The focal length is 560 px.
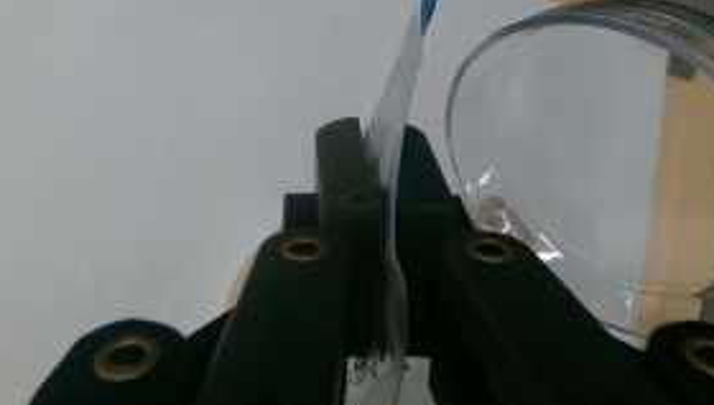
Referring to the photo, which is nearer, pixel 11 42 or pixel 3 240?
pixel 3 240

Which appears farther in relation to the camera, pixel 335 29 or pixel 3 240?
pixel 335 29

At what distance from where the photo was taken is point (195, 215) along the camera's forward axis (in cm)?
25.4

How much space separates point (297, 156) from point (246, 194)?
0.101 ft

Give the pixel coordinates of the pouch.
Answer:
[396,113]

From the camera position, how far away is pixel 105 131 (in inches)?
10.08

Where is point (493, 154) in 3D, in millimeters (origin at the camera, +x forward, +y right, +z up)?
(149, 36, 13)

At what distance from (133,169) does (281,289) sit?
0.681 ft

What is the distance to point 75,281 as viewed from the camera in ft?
0.78

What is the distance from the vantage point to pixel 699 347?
0.07m

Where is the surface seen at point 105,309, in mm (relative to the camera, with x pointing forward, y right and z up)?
(239, -110, -47)

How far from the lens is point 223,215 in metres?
0.26

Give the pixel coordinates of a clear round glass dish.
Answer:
(656, 166)

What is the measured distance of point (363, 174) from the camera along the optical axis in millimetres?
96

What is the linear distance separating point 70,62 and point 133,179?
0.07 metres

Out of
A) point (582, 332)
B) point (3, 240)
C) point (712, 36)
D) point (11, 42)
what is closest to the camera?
point (582, 332)

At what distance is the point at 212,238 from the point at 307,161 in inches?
2.27

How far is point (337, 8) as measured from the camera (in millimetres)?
288

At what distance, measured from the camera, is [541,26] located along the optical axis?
114 mm
